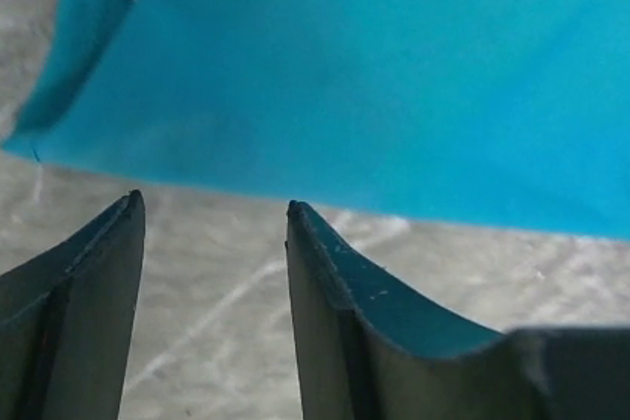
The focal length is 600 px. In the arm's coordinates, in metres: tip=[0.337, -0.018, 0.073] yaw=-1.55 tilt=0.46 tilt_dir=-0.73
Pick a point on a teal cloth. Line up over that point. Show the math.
Teal cloth: at (444, 5)
Spot straight below the gripper: (172, 120)
Error right in the image ≈ 0.091 m
Error up in the image ≈ 0.030 m
Image right, in the arm's axes = (cos(yaw), sin(yaw)) = (cos(-1.55), sin(-1.55)) = (0.021, -1.000)
Image up, in the arm's axes = (-sin(yaw), cos(yaw)) = (1.000, 0.021)
Move = error right × image right + error up × image up = 0.091 × (0.021, -1.000) + 0.030 × (1.000, 0.021) = (0.032, -0.090) m
New position = tip + move = (0.337, -0.018) + (0.032, -0.090) = (0.369, -0.108) m
Distance to move = √(0.032² + (-0.090)²) = 0.096 m
Already lined up (within 0.02 m)? 0.096 ≥ 0.02, so no
